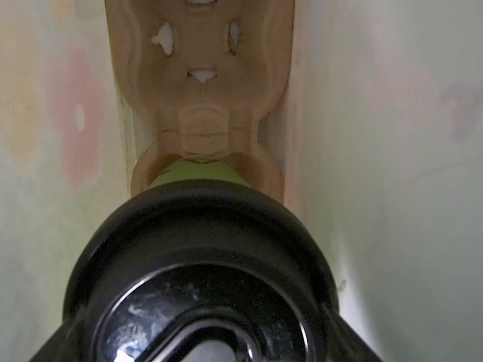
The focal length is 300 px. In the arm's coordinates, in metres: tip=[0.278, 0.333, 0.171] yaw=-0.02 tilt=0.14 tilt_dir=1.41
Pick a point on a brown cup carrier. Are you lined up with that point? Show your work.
Brown cup carrier: at (202, 28)
Where the gripper would land: (198, 325)
Error right in the picture ≈ 0.006 m
Error up in the picture ≈ 0.088 m
Picture right, in the arm's axes = (cos(yaw), sin(yaw)) = (cos(-0.02), sin(-0.02)) = (1.000, -0.020)
Picture up, in the arm's axes = (-sin(yaw), cos(yaw)) = (0.020, 1.000)
Move = error right · picture right + error up · picture up = 0.006 · (1.000, -0.020) + 0.088 · (0.020, 1.000) = (0.008, 0.088) m
New position = tip + move = (0.278, 0.333) + (0.008, 0.088) = (0.286, 0.421) m
Length of the move = √(0.008² + 0.088²) = 0.088 m
Lined up (within 0.02 m)? 0.088 ≥ 0.02, so no
